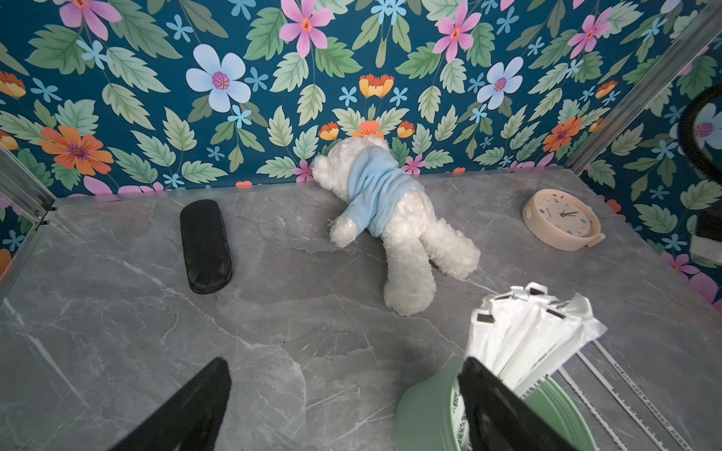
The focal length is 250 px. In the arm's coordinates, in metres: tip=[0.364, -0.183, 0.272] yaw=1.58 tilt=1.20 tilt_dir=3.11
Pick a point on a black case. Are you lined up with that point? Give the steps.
Black case: pixel (204, 246)
Spot straight below the gripper: (322, 435)
Error right in the picture ≈ -0.190 m
Error up in the picture ≈ 0.204 m
Picture right, in the arm's axes = (cos(yaw), sin(yaw)) = (cos(1.58), sin(1.58)) = (-0.009, 1.000)
Picture up, in the arm's axes = (-sin(yaw), cos(yaw)) = (-1.000, -0.009)
Move = error right * picture right + error up * picture up = -0.190 * (-0.009, 1.000) + 0.204 * (-1.000, -0.009) = (-0.202, -0.192) m
Goal = tip + move = (0.364, -0.183) + (-0.202, -0.192) = (0.162, -0.375) m
Length of the move = sqrt((-0.202)^2 + (-0.192)^2) = 0.279 m
Lined up (within 0.02 m)? 0.279 >= 0.02, so no
